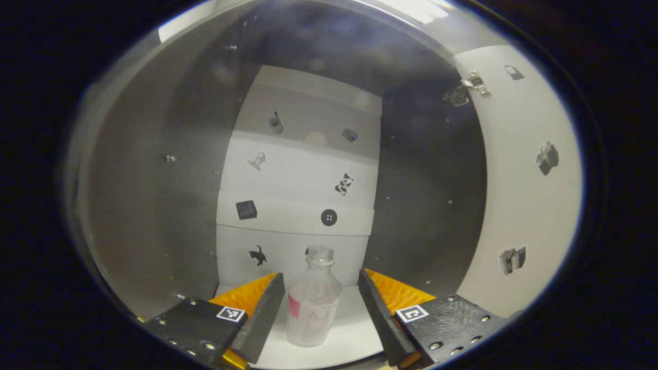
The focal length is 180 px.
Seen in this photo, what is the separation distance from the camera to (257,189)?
1.113ft

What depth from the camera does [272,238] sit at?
1.129 ft

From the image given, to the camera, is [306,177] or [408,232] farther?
[306,177]

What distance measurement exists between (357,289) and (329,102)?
577 millimetres

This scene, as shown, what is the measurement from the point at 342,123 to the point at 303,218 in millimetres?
282

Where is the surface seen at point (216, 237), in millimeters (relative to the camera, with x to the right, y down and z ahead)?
(-236, 125, 295)

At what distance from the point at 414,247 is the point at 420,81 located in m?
0.422

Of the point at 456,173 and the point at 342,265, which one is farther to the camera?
the point at 342,265

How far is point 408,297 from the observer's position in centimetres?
8.8

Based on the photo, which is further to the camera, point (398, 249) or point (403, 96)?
point (403, 96)

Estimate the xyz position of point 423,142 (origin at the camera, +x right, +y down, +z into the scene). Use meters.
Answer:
(0.198, -0.101, 0.316)

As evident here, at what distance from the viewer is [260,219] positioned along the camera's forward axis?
0.337 m

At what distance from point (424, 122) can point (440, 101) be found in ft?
0.227

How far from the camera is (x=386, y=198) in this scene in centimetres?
40.8

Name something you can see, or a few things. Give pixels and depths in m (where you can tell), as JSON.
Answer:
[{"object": "cabinet", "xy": [137, 216]}, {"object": "bottle", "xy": [313, 307], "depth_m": 0.144}]

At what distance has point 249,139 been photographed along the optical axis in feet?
1.106

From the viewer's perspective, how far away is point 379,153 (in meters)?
0.462

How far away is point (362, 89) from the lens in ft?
1.437
